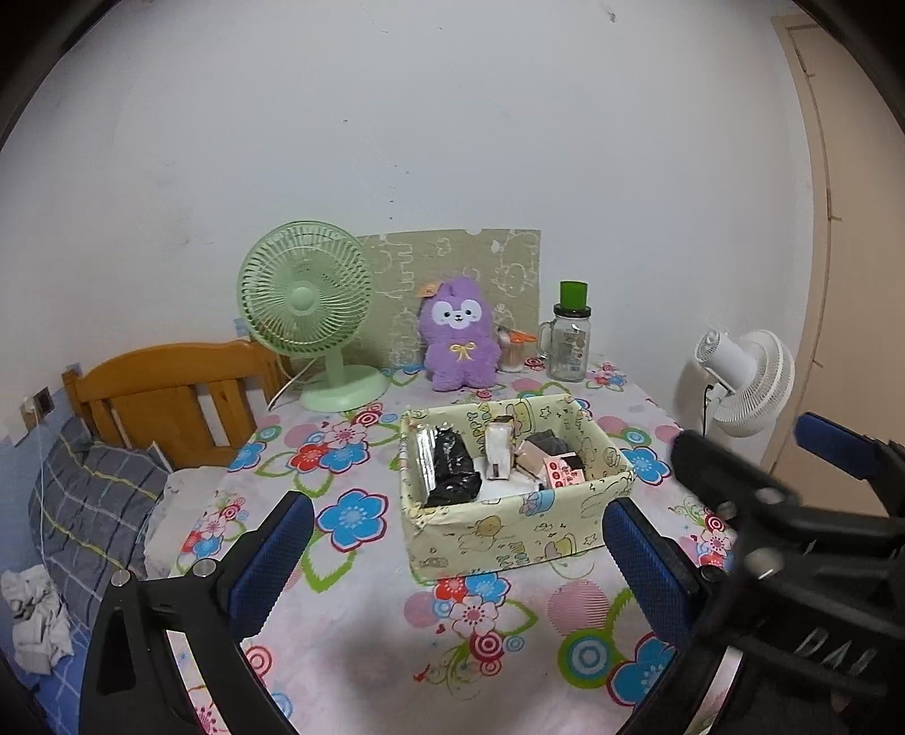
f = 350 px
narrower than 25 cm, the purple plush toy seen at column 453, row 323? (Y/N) Y.
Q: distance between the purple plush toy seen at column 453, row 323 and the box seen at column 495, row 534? Around 43.1 cm.
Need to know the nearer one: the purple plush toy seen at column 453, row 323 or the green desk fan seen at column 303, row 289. The green desk fan.
